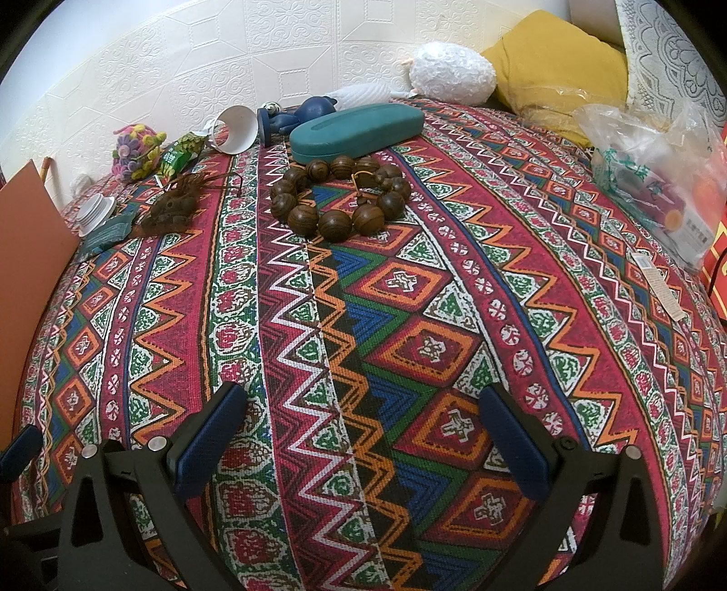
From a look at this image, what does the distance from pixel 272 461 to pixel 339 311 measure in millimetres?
73

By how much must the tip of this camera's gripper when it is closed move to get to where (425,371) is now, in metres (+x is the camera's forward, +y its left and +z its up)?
(-0.018, -0.027, 0.008)

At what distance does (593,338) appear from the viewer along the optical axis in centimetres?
11.2

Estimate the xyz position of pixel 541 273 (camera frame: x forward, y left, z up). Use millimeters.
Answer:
(140, -109, 18)

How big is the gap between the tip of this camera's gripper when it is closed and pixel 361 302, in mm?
37

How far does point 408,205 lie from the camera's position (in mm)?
180

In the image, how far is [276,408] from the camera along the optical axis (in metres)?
0.103

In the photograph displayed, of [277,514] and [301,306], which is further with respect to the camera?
[301,306]

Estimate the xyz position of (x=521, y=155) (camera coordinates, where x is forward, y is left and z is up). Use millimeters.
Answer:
(254, -192, 174)

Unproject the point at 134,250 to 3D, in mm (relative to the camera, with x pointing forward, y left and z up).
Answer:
(166, 178, 42)

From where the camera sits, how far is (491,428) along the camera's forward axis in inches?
3.50

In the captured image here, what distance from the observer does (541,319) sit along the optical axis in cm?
12.1

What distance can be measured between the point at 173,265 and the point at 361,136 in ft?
0.593

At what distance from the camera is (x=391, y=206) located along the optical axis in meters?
0.164

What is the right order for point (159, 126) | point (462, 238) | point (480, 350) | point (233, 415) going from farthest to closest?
point (159, 126), point (462, 238), point (480, 350), point (233, 415)

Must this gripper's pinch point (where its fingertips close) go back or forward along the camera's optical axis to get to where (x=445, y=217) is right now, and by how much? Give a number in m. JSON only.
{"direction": "forward", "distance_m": 0.042}

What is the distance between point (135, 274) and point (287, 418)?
0.503 feet

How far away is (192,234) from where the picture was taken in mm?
170

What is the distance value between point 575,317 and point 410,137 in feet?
0.792

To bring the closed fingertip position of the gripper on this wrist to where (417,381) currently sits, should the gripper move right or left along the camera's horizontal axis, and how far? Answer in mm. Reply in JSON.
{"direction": "right", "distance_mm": 23}

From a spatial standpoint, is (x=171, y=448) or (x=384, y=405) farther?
(x=384, y=405)

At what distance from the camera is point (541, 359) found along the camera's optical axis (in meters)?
0.109

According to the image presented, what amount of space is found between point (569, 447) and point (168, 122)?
675 mm

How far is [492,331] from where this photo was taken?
0.394 feet

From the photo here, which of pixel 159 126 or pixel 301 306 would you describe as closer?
pixel 301 306

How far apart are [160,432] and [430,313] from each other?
137 millimetres

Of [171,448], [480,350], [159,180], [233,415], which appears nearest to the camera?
[171,448]
